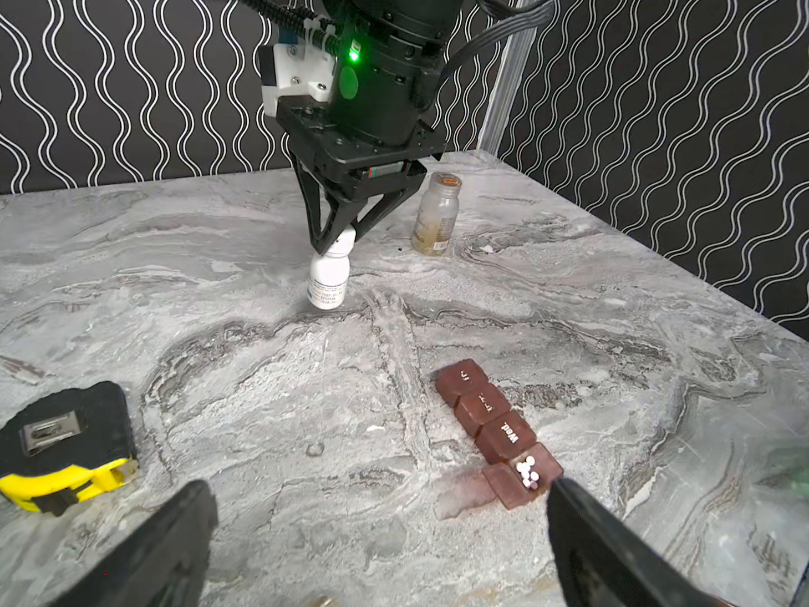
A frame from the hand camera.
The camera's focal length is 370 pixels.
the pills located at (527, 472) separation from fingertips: 0.23 metres
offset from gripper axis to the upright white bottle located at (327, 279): 0.04 metres to the left / 0.04 metres down
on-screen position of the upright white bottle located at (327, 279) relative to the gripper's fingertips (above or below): above
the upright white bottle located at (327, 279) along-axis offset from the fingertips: 0.22 metres
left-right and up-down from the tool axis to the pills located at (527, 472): 0.11 metres to the right / 0.15 metres down
